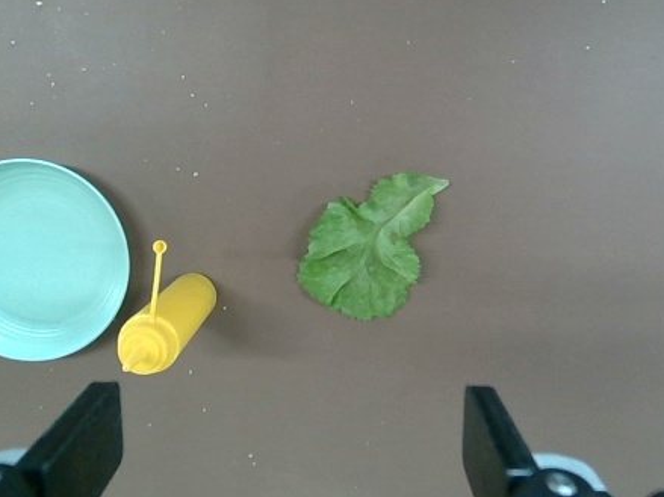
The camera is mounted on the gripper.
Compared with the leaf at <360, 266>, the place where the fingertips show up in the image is lower.
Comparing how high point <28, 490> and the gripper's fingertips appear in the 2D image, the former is lower.
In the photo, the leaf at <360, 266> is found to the right of the gripper.
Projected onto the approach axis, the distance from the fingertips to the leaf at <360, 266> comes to 16 in.
